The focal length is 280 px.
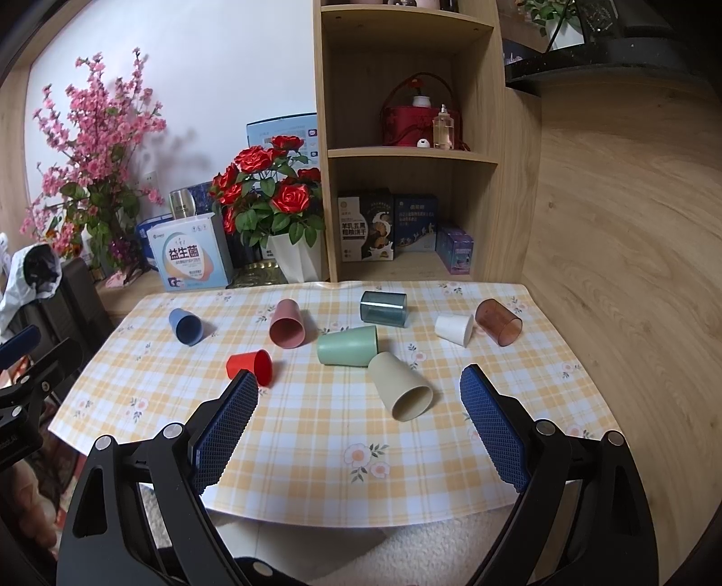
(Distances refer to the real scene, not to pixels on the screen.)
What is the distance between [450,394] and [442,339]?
14.1 cm

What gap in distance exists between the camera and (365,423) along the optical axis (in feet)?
1.269

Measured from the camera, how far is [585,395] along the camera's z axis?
14.39 inches

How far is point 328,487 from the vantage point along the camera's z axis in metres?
0.299

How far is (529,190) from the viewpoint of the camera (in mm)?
564

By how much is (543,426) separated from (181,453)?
0.113 metres

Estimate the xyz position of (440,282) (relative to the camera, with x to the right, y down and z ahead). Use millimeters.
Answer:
(229, -47, 731)

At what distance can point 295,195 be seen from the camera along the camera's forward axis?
0.544 m

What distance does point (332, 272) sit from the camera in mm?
698

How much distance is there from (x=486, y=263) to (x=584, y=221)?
31.0cm

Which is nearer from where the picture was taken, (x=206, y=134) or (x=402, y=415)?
(x=402, y=415)

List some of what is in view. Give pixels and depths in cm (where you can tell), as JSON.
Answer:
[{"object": "checked tablecloth", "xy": [316, 442], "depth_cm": 35.9}, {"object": "wooden wall", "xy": [632, 271]}, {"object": "red cup", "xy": [251, 366]}]

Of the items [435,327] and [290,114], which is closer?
[435,327]

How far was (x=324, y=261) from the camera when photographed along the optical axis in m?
0.745

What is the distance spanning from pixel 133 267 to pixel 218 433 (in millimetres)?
1262

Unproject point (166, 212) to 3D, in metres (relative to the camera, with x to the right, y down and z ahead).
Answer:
(-0.795, -0.370, 0.938)

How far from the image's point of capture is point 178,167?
0.849 metres

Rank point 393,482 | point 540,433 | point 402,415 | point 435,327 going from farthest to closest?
point 435,327, point 402,415, point 393,482, point 540,433
